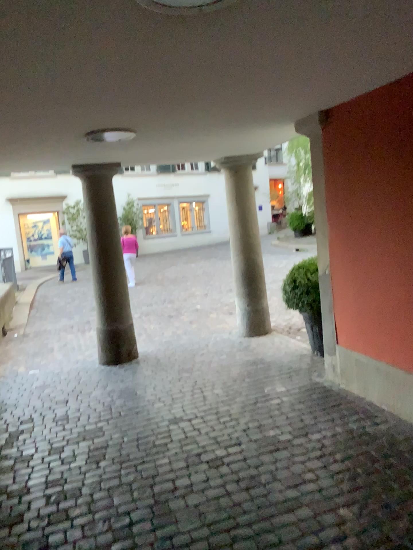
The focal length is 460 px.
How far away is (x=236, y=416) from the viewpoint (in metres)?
3.32

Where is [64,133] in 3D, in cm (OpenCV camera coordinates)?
(-99, -96, 321)

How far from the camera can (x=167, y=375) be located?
447cm

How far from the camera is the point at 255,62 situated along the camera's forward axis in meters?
2.10

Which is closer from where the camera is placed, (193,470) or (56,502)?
(56,502)

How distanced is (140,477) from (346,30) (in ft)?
8.14

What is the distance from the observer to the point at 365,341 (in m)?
3.32

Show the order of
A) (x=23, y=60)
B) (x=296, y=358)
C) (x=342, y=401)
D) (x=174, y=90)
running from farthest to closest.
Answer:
(x=296, y=358), (x=342, y=401), (x=174, y=90), (x=23, y=60)

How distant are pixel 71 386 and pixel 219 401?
5.22 feet

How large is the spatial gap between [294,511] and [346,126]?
2428 mm

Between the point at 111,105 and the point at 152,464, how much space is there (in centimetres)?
213

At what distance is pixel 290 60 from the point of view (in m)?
2.11

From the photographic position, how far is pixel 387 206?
2.92 m

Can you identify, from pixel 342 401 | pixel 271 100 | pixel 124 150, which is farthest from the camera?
pixel 124 150

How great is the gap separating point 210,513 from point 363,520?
2.33 feet

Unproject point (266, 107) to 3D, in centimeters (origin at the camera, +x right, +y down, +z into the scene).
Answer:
(41, -107, 303)

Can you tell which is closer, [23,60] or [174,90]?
[23,60]

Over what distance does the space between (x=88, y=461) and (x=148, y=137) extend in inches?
95.4

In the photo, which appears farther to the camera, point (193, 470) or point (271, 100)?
point (271, 100)

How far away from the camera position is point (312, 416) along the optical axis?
3.18 meters

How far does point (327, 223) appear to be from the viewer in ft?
11.6

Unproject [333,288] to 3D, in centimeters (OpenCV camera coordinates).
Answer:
(103, 15, 369)

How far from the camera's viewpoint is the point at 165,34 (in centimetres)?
171
